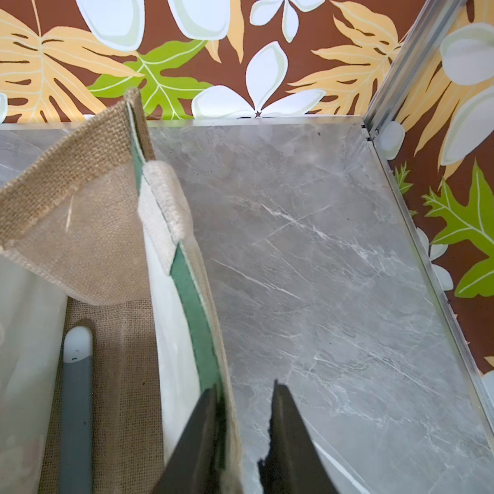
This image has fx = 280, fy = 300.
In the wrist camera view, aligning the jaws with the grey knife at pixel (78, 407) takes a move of 15.3 centimetres to the left and 15.7 centimetres down.
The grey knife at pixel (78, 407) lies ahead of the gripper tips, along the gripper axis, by 10.8 centimetres.
